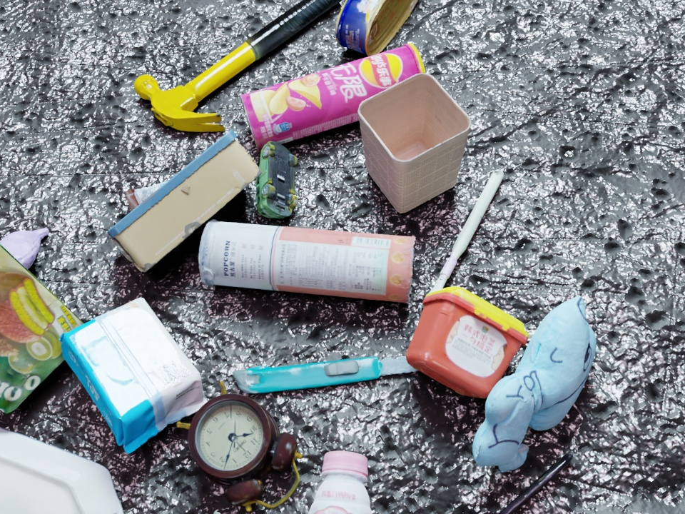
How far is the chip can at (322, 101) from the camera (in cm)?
77.1
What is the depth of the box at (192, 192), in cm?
70.5
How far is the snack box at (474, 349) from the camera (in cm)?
60.9
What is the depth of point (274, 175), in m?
0.724
